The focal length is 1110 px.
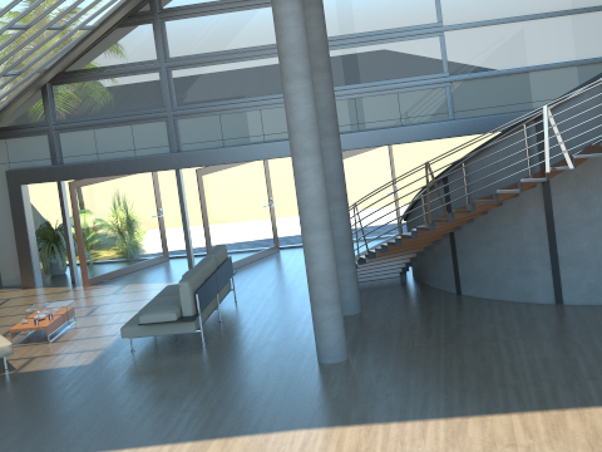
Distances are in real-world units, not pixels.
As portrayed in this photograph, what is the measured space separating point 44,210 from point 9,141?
1306 centimetres

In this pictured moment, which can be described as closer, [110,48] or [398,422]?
[398,422]

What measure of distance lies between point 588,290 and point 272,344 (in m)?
4.22

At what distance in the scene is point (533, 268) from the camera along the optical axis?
1518 cm

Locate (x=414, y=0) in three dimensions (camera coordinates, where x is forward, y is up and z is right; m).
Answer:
(19.08, 3.90, 1.97)

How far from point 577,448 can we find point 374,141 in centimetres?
984

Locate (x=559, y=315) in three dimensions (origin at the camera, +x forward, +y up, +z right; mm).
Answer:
(14524, -1143, 3331)

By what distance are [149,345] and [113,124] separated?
5979mm

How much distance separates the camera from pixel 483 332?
14.2 meters

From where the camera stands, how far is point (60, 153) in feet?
68.1

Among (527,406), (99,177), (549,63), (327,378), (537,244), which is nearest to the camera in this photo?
(527,406)

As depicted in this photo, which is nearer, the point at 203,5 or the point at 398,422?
the point at 398,422

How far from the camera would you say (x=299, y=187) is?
13.4m

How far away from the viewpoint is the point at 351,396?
12.4 meters

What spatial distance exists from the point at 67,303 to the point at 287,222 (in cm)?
827

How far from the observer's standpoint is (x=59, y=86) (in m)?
20.5

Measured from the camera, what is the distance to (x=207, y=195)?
19.8 metres

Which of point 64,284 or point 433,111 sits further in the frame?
point 64,284

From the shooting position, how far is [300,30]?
1311 cm

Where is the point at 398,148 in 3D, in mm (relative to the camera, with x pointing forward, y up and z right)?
(38604, 2684, 3374)

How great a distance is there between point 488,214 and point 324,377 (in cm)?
382

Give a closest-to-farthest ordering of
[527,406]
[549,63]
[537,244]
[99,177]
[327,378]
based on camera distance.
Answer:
[527,406], [327,378], [537,244], [549,63], [99,177]

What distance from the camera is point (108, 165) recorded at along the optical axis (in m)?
20.2
